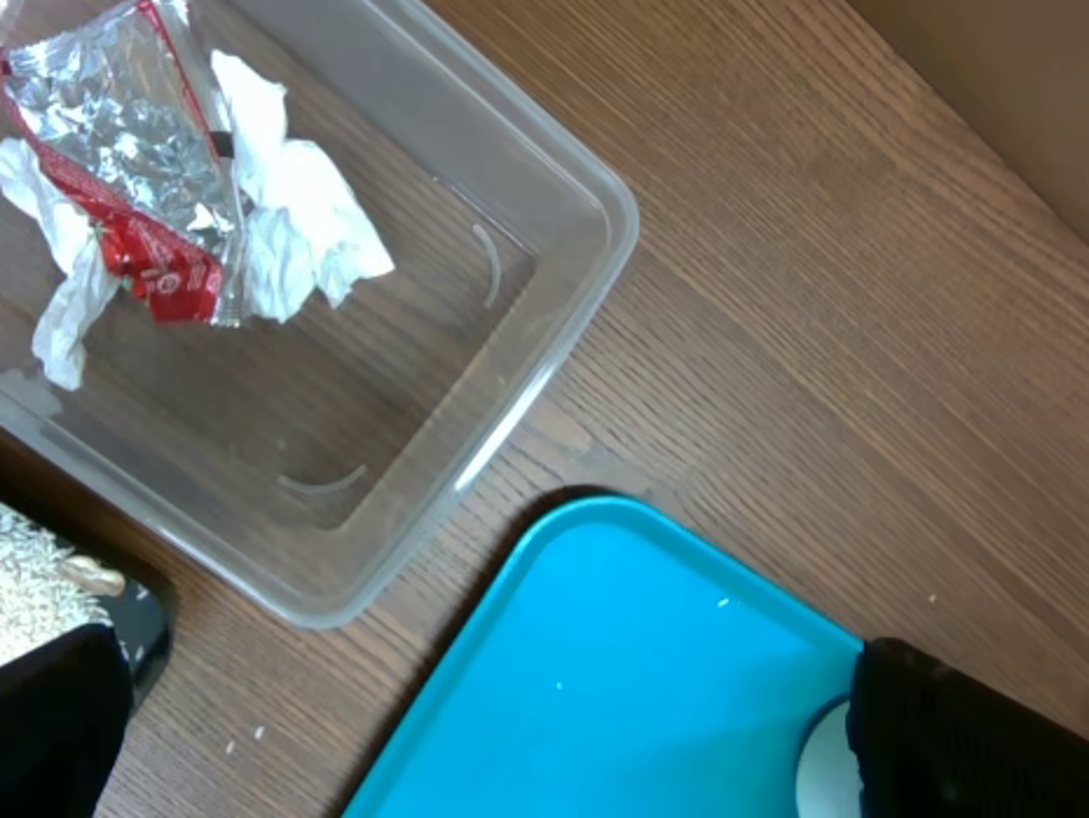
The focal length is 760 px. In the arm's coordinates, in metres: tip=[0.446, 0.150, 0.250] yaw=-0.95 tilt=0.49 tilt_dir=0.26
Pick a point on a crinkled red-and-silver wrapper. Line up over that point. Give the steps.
Crinkled red-and-silver wrapper: at (106, 90)
Going straight down, the gripper lands at: (386, 473)
Error right in the image ≈ -0.104 m
Error up in the image ≈ 0.143 m
Image right, in the arm's axes = (cos(yaw), sin(yaw)) = (cos(-0.95), sin(-0.95)) = (0.582, -0.813)
Image up, in the arm's axes = (-sin(yaw), cos(yaw)) = (0.813, 0.582)
Move = error right × image right + error up × image up = -0.104 × (0.582, -0.813) + 0.143 × (0.813, 0.582) = (0.056, 0.168) m
New position = tip + move = (0.446, 0.150) + (0.056, 0.168) = (0.502, 0.318) m
Length of the move = √(0.056² + 0.168²) = 0.177 m
Lined up before the move (within 0.02 m)? 0.177 ≥ 0.02, so no
